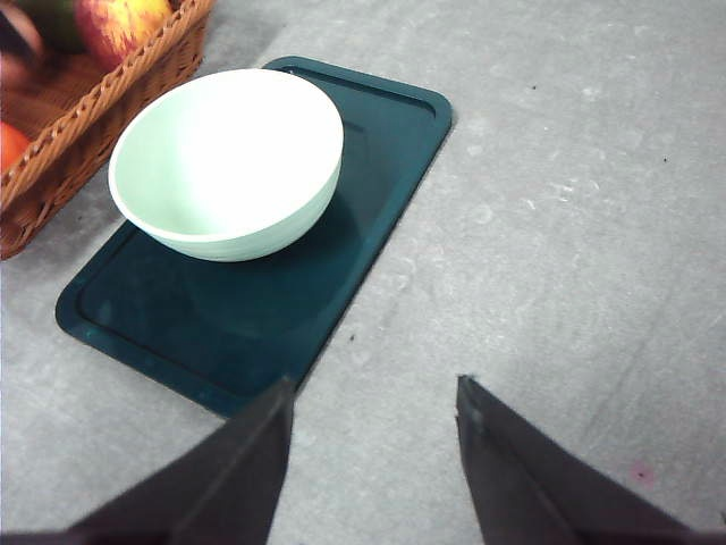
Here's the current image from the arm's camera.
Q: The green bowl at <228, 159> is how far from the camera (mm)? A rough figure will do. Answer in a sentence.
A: In this image, the depth of the green bowl at <228, 159> is roughly 345 millimeters.
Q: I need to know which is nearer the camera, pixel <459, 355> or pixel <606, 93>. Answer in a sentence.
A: Comparing how far pixel <459, 355> and pixel <606, 93> are from the camera, the nearer is pixel <459, 355>.
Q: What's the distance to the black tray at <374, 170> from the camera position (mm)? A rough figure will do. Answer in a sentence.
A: Along the camera's viewing axis, the black tray at <374, 170> is 353 millimeters out.
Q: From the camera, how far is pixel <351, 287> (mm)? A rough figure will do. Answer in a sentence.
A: The picture puts pixel <351, 287> at a depth of 304 millimeters.
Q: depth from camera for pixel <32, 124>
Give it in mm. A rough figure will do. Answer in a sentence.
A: The camera depth at pixel <32, 124> is 396 millimeters.
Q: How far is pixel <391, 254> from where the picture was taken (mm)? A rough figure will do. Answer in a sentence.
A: The camera sees pixel <391, 254> at a depth of 321 millimeters.
